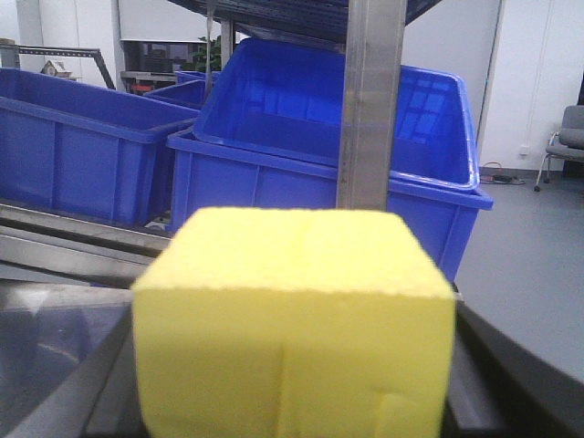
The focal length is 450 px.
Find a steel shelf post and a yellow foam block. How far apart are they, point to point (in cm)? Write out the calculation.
Steel shelf post: at (369, 101), depth ≈ 45.2 cm
Yellow foam block: at (292, 320), depth ≈ 7.1 cm
Offset across the image ≈ 14.2 cm
Depth offset = 45.2 − 7.1 = 38.1 cm
Distance = √(offset across the image² + depth offset²) = √(14.2² + 38.1²) = 40.7 cm
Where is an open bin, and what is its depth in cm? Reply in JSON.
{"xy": [320, 127], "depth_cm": 94.8}
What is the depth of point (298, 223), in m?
0.097
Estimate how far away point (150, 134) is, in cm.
65.2
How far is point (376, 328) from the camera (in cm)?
7.1
